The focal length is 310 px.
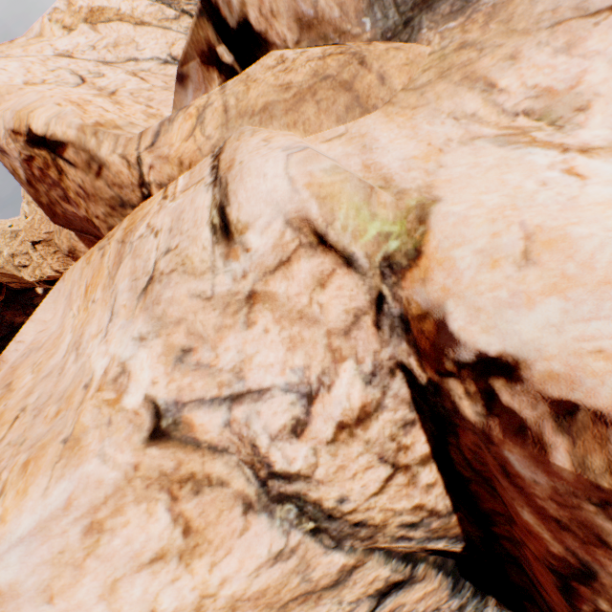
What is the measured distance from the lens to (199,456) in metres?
5.13

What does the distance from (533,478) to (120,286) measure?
782 cm

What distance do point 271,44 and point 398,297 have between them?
24.8 ft

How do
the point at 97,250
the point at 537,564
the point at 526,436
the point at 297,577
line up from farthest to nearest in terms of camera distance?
the point at 97,250 → the point at 297,577 → the point at 537,564 → the point at 526,436

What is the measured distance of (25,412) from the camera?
6.00 metres

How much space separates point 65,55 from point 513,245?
19405 mm

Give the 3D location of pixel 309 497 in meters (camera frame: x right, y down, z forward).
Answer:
(0.06, 3.46, 5.52)

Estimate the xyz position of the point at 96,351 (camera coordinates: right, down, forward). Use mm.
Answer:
(-4140, 896, 6035)

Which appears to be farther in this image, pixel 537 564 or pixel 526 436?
pixel 537 564

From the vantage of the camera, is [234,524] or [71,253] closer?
[234,524]

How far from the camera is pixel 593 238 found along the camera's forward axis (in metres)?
3.25

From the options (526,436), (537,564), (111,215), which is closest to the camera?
(526,436)

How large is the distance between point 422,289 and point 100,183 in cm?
987

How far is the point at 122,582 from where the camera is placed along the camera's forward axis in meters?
4.71

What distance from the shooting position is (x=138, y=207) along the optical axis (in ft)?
29.8

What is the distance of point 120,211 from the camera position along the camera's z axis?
9.79 m

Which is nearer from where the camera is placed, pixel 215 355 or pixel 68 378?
pixel 215 355

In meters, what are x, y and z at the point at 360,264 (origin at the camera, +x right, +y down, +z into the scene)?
(0.89, -0.67, 4.93)

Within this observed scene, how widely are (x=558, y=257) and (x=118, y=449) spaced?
261 inches

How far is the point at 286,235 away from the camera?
4930mm

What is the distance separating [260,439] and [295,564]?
8.75ft

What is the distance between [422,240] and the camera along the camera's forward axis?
15.3 ft

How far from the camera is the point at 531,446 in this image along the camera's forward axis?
3461 millimetres
